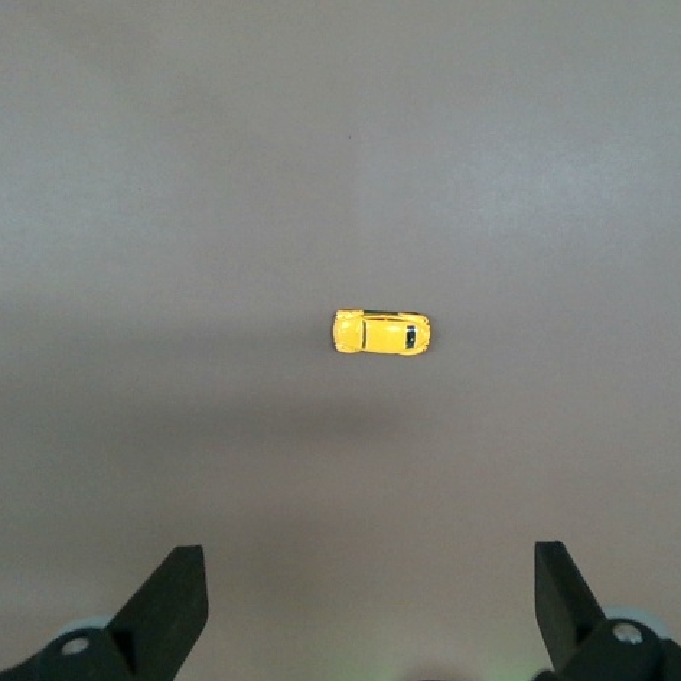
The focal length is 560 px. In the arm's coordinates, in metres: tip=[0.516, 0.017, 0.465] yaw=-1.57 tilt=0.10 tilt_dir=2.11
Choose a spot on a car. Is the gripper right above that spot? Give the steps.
Car: pixel (381, 331)
Going straight down, the gripper lands at: (430, 334)
Error right in the image ≈ -0.052 m
Error up in the image ≈ 0.006 m
Image right, in the arm's axes = (cos(yaw), sin(yaw)) = (cos(-1.57), sin(-1.57)) = (0.001, -1.000)
Image up, in the arm's axes = (-sin(yaw), cos(yaw)) = (1.000, 0.001)
Move = error right × image right + error up × image up = -0.052 × (0.001, -1.000) + 0.006 × (1.000, 0.001) = (0.006, 0.052) m
New position = tip + move = (0.516, 0.017) + (0.006, 0.052) = (0.522, 0.069) m
Distance to move = √(0.006² + 0.052²) = 0.052 m
Lined up (within 0.02 m)? 0.052 ≥ 0.02, so no
